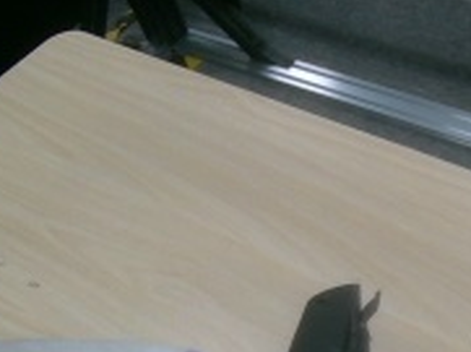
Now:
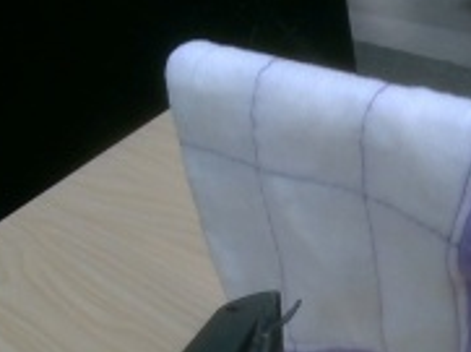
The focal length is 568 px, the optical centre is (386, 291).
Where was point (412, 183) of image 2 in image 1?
out of view
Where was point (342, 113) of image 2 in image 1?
out of view
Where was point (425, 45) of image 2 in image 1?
out of view
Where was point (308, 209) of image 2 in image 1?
out of view
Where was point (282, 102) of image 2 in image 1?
out of view
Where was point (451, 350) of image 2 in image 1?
out of view
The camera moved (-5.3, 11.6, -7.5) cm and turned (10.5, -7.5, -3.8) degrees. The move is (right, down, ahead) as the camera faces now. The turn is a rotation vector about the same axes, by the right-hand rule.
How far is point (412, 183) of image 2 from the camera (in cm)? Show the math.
In image 1: out of view, so can't triangulate
Depth by eye ≈ 15.8 cm
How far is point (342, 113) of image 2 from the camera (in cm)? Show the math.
In image 1: out of view, so can't triangulate
Depth by eye ≈ 16.5 cm
